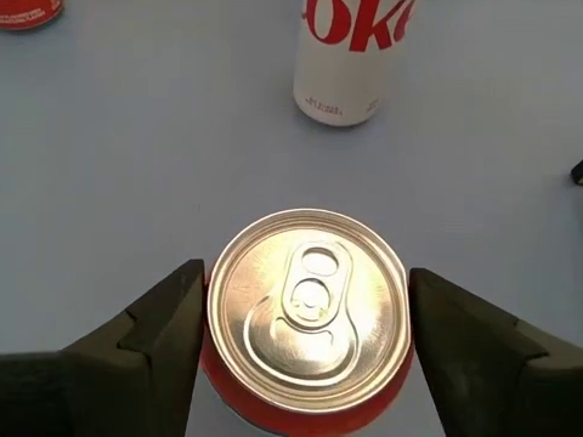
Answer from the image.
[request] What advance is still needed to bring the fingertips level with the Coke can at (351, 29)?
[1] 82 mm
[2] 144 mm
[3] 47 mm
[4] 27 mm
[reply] 2
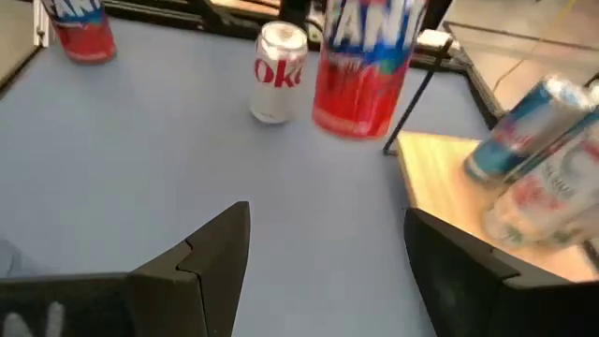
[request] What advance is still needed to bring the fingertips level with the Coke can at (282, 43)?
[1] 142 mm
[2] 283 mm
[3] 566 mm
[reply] 2
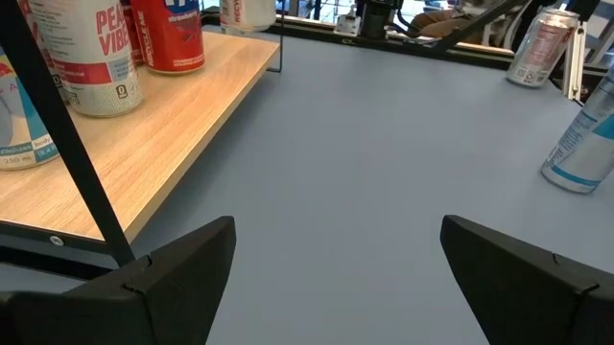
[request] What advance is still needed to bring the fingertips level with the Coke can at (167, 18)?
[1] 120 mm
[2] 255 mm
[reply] 2
